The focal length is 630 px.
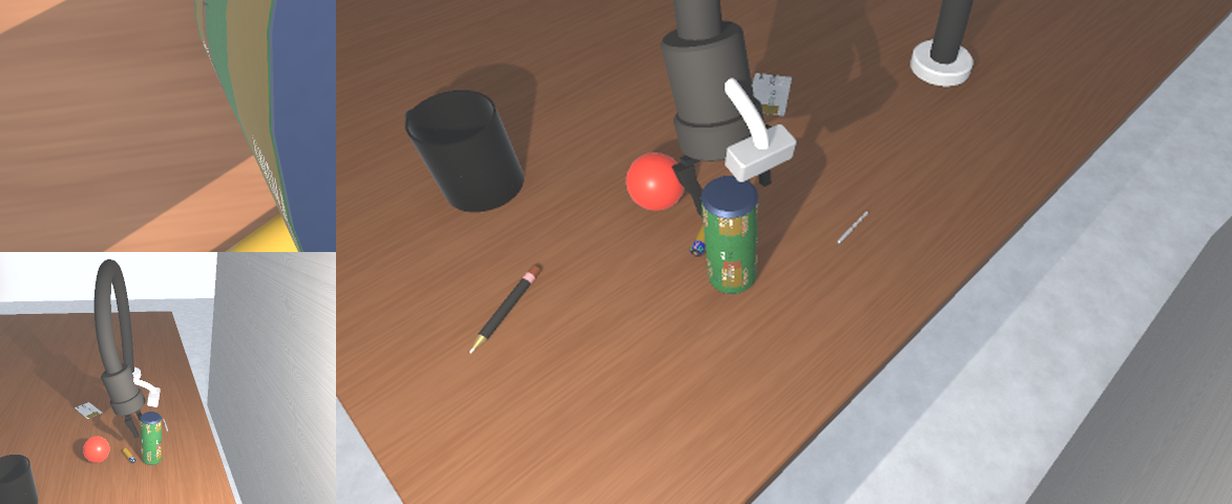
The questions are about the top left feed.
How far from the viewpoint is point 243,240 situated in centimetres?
16.1

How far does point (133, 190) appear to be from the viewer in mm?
166

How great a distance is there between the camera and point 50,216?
0.549 feet

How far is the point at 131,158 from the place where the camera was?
0.164 metres
